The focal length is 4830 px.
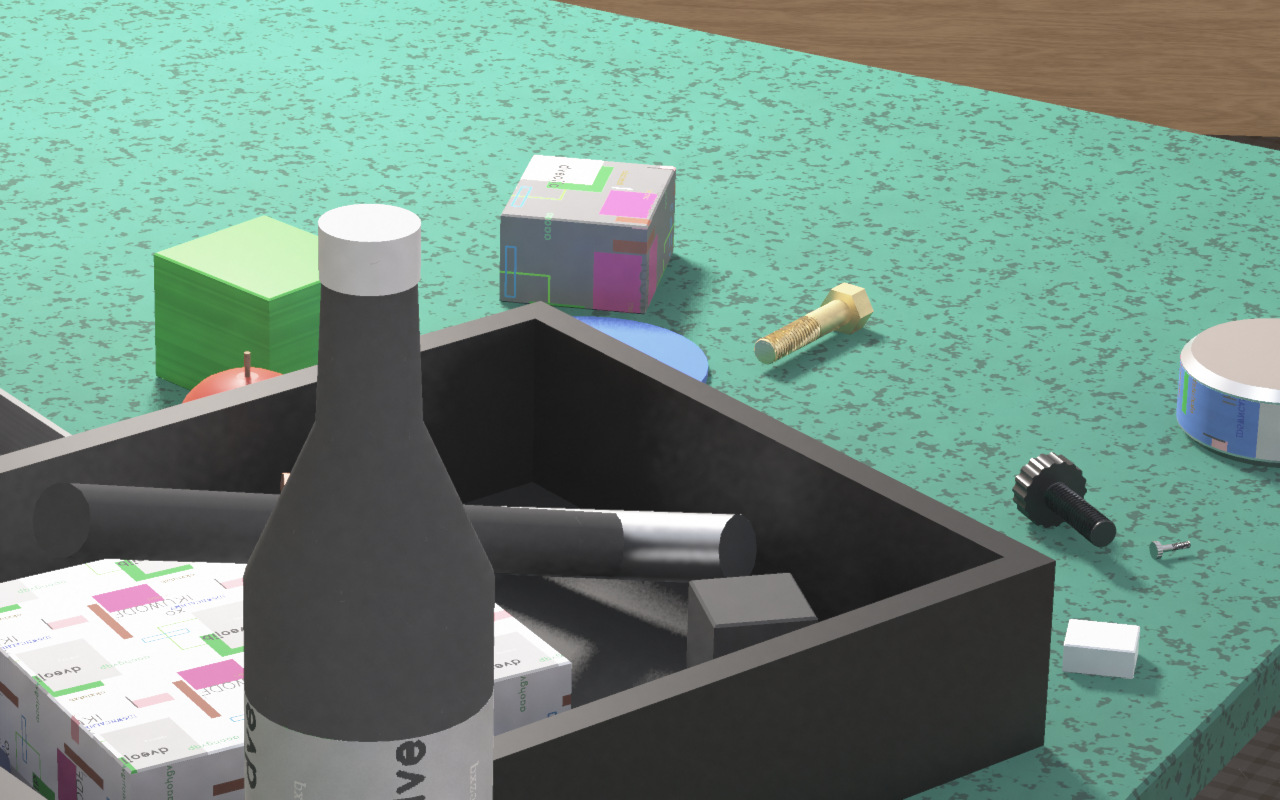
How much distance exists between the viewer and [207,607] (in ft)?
5.634

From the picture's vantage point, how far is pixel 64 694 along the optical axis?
1653 millimetres

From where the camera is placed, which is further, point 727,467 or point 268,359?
point 268,359

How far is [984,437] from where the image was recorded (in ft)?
6.617

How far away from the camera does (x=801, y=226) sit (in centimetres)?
223.1

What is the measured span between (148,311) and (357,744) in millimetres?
711

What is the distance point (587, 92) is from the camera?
238.8 centimetres

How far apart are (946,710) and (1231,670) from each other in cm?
15.3

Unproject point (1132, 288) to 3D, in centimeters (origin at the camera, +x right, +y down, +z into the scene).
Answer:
(22.2, -5.0, 217.1)

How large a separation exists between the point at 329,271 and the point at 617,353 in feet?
1.645

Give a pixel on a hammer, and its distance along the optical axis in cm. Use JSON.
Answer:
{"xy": [499, 530], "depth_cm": 176.1}

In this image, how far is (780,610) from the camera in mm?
1767

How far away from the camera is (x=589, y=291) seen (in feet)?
6.985

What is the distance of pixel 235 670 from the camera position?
5.488ft

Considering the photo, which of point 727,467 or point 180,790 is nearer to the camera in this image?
point 180,790

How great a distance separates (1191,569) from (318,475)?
1.884 ft

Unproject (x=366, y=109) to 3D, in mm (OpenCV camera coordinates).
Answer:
(-134, -142, 2359)

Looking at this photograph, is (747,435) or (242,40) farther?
(242,40)
